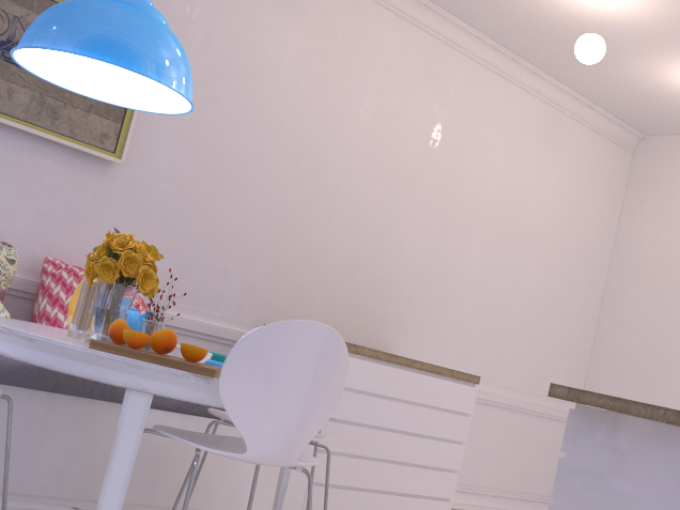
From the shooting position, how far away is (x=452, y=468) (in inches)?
201

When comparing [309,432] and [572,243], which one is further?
[572,243]

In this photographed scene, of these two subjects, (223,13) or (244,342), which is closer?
(244,342)

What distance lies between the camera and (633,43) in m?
5.49

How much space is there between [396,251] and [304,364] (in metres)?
3.10

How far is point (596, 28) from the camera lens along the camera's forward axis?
17.7 ft

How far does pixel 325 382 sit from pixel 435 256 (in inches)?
129

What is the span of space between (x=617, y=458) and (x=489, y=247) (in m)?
3.30

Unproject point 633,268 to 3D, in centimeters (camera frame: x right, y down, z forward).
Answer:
(216, 10, 692)

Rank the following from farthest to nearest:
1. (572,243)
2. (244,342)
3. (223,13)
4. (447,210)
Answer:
(572,243) → (447,210) → (223,13) → (244,342)

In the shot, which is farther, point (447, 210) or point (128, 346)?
point (447, 210)

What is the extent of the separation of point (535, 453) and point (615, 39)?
2920 mm

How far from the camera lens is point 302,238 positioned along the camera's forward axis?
5.22 metres

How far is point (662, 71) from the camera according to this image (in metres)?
5.80

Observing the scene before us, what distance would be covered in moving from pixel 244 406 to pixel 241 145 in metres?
2.56

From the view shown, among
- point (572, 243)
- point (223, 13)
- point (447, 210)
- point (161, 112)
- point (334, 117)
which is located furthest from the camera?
point (572, 243)

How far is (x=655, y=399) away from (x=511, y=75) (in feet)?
8.03

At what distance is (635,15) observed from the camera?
5.11 meters

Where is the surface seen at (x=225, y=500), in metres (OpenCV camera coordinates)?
(-0.50, 1.06, 4.12)

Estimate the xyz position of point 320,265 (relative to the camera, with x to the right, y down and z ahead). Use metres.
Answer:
(-0.11, 0.06, 5.31)

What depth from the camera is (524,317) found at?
6.49m

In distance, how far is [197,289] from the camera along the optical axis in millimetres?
4818

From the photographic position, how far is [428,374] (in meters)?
4.96
